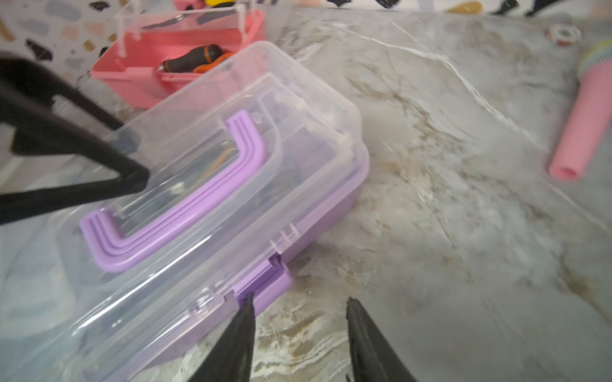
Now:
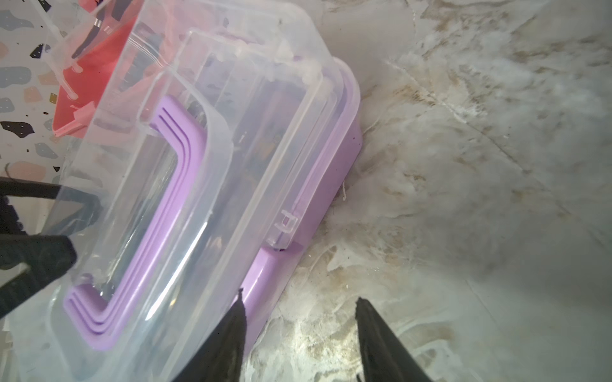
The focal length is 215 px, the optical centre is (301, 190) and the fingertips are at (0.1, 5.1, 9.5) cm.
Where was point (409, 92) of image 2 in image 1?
[393, 168]
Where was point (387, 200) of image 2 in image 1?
[360, 234]
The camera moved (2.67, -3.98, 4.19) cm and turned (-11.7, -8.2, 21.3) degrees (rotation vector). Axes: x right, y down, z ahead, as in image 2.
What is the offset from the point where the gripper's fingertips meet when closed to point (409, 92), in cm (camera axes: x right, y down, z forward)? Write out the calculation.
In image 1: (393, 168)
Lens distortion: small, but non-square pixels can throw off triangulation
Estimated depth ≈ 18.5 cm
Right of the camera ≈ 9.3 cm
Down from the camera ≈ -7.8 cm
Offset = (right, down, depth) − fingertips = (9.3, -7.8, 18.5) − (0.1, 5.1, 9.5) = (9.2, -12.9, 9.0) cm
Between the fingers? no
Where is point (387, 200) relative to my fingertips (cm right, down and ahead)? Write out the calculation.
In image 1: (360, 234)
Lens distortion: small
Corrected for the turn = (360, 234) rotated by (11.7, 8.2, -21.3) degrees = (398, 160)
Parallax in y = 160 − 200 = -40 px
Pixels from centre = 160 − 190 = -30 px
Depth = (focal length × move down − pixels from centre × move ahead) / parallax = (215 × (-3.98) − (-30) × 4.19) / (-40) = (-855.7 − (-125.7)) / (-40) = -730 / (-40) = 18.2 cm
Right of the camera = (x − centre x) × depth / focal length = (387 − 301) × 18.2 / 215 = 7.3 cm
Down from the camera = (y − centre y) × depth / focal length = (200 − 190) × 18.2 / 215 = 0.8 cm
Offset = (right, down, depth) − fingertips = (7.3, 0.8, 18.2) − (0.1, 5.1, 9.5) = (7.2, -4.3, 8.7) cm
Between the fingers? no
